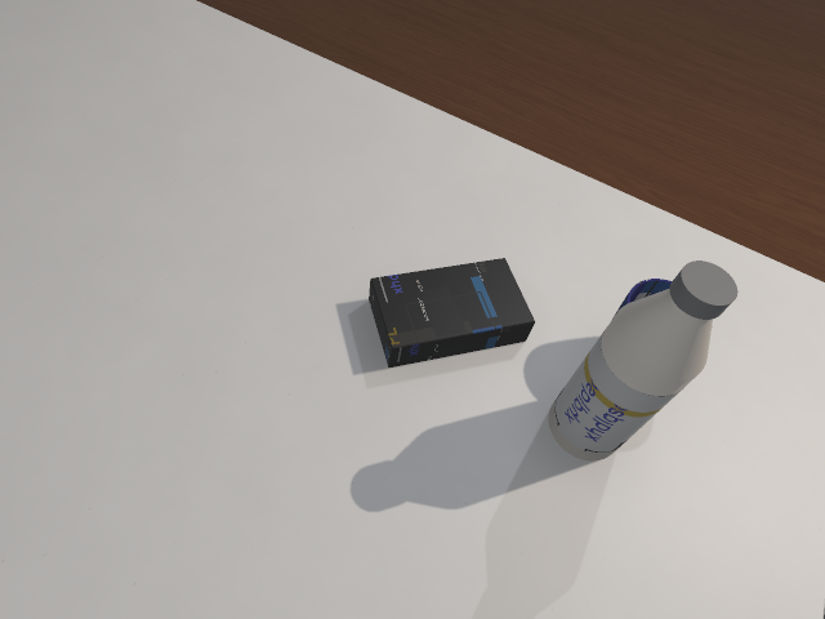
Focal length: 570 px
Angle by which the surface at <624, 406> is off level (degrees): 90
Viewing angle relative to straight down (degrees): 36
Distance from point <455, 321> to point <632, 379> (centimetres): 15.4
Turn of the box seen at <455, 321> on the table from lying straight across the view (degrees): 16
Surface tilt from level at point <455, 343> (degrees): 89
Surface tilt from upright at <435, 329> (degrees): 90
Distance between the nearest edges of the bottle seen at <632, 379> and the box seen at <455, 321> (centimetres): 5.5
